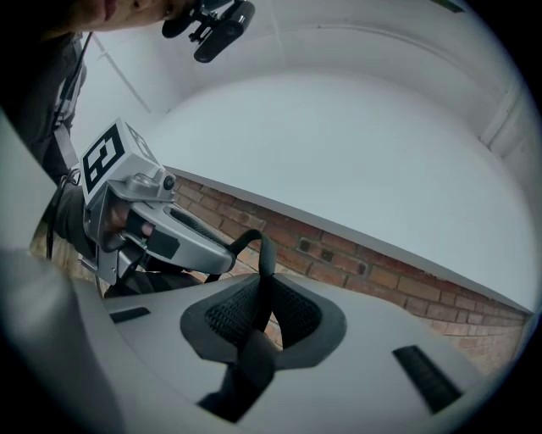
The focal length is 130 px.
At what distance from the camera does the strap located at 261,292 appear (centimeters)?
10.1 centimeters.
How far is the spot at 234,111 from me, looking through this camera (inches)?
24.7 inches.
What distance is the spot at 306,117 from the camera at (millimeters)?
450 millimeters.
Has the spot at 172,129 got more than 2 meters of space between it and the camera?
No.
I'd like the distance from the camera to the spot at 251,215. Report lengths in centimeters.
49.2 centimeters.
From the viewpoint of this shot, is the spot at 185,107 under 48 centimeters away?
No.
